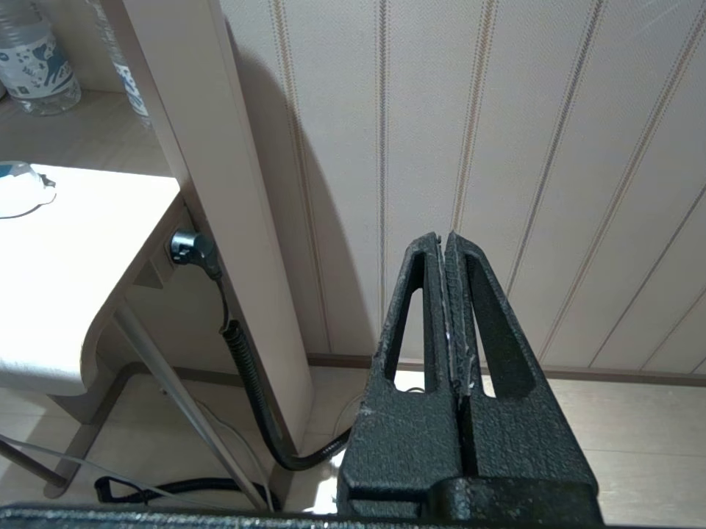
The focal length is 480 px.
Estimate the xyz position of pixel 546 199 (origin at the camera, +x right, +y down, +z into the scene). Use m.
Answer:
(0.284, -0.096, 0.669)

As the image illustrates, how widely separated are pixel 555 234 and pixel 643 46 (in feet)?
0.998

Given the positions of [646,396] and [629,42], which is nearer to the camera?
[629,42]

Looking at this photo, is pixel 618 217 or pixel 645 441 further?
pixel 645 441

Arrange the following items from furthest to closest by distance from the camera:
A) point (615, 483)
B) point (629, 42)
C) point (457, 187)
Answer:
point (615, 483) > point (457, 187) > point (629, 42)

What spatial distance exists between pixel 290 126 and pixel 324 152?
0.057 metres

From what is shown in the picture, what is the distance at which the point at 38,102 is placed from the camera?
2.025 ft

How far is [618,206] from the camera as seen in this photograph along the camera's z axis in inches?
26.10

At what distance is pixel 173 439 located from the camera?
1150 millimetres

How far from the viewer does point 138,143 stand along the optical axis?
565 millimetres

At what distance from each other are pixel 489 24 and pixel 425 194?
25.3 cm

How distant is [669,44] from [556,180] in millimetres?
211

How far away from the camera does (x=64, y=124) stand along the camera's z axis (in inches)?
24.06

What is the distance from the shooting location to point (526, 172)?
636 millimetres

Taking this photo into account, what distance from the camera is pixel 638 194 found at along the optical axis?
0.642m

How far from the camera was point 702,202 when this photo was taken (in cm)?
63.7

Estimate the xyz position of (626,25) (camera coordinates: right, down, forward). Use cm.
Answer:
(29.0, -25.5, 47.1)

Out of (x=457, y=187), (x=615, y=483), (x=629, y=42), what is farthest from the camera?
(x=615, y=483)

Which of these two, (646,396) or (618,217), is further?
(646,396)

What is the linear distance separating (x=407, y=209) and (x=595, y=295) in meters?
0.415

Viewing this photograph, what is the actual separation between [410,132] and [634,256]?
44.2 cm

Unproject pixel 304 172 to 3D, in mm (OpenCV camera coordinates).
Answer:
(-70, -136, 708)

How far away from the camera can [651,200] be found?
0.648 meters
